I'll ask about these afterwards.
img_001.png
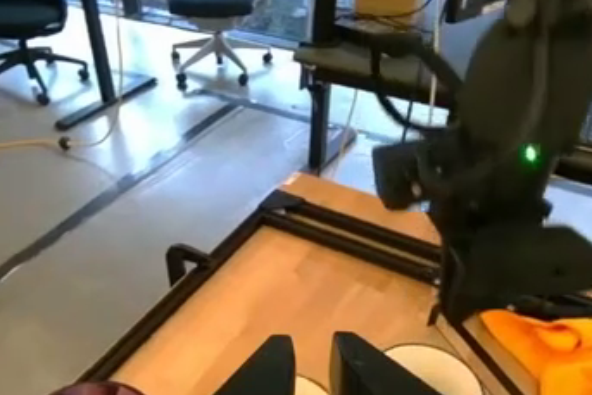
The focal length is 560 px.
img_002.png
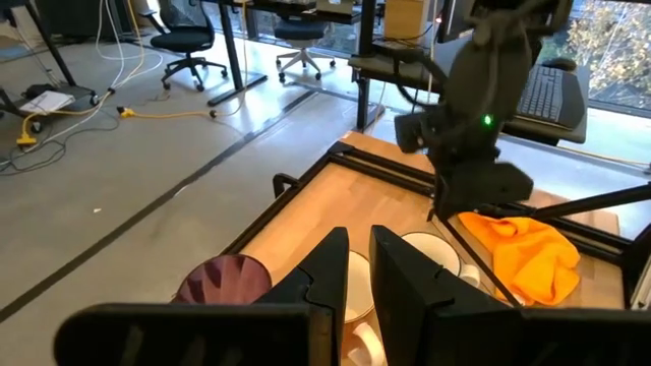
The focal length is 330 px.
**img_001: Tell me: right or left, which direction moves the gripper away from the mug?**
left

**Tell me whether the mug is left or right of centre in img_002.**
right

